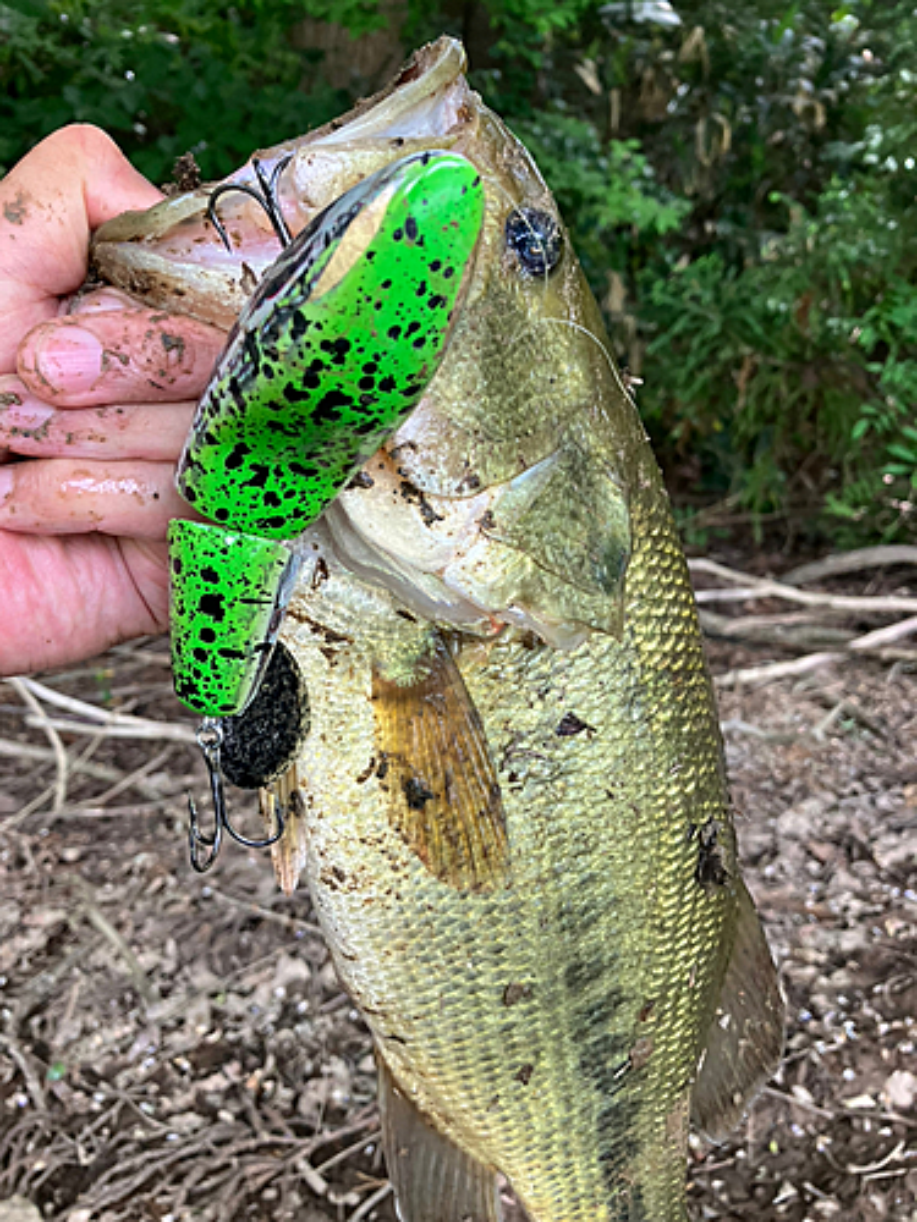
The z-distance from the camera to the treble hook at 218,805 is three hundred sixty-nine millimetres.
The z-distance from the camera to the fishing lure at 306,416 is two hundred eighty-seven millimetres.
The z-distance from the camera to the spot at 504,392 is three hundred thirty-five millimetres.
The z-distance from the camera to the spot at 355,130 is three hundred twenty-one millimetres.
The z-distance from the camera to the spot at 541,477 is three hundred forty-five millimetres.
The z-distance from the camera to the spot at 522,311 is three hundred thirty-seven millimetres.
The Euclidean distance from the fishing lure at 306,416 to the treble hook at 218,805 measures one hundred twenty millimetres.
